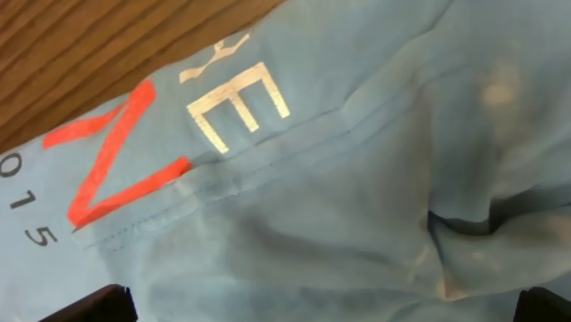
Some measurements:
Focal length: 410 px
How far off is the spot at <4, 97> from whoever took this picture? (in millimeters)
218 millimeters.
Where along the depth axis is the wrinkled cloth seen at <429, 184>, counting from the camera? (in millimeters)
142 millimeters.
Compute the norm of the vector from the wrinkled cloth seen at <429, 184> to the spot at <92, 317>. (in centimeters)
10.9 centimeters.
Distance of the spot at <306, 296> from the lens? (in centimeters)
17.0 centimeters.
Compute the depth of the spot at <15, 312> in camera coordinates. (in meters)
0.203 meters.
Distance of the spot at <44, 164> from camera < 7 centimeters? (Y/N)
N.
